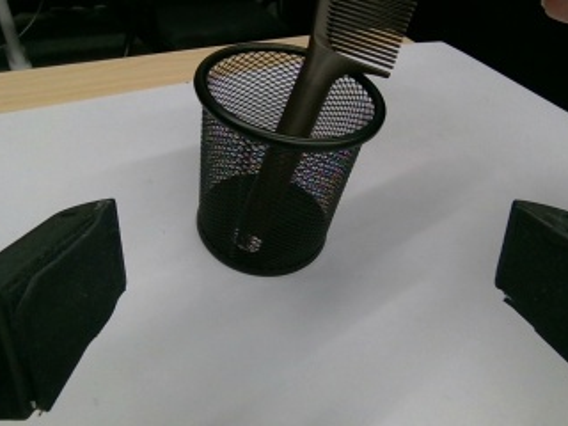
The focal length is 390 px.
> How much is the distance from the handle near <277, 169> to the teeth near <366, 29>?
0.085 metres or so.
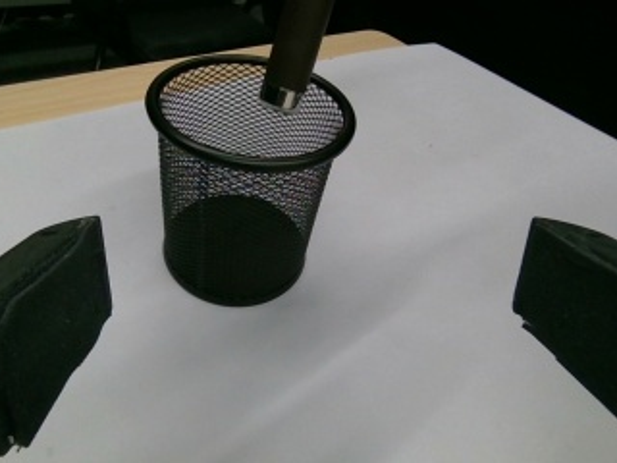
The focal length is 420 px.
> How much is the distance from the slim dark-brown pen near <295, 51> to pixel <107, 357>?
0.158 metres or so.
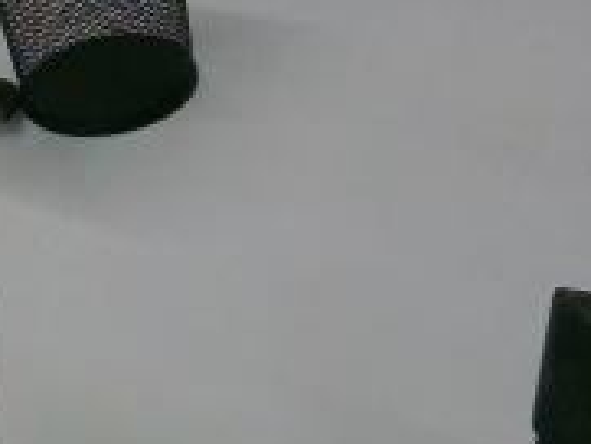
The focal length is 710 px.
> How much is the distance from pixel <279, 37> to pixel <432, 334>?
0.199 metres or so.
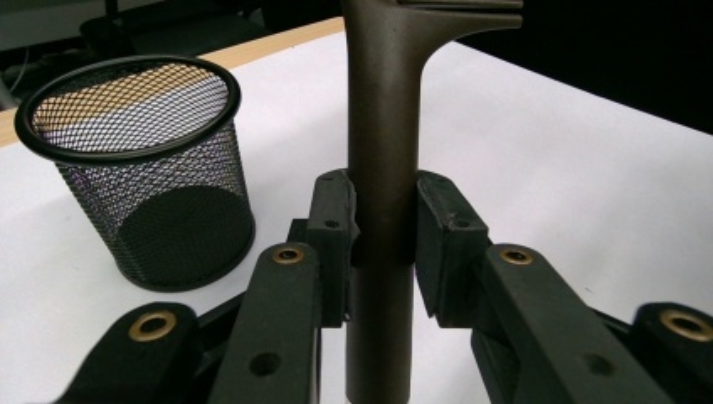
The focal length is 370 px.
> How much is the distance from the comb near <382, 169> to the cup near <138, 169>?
0.108 metres or so.
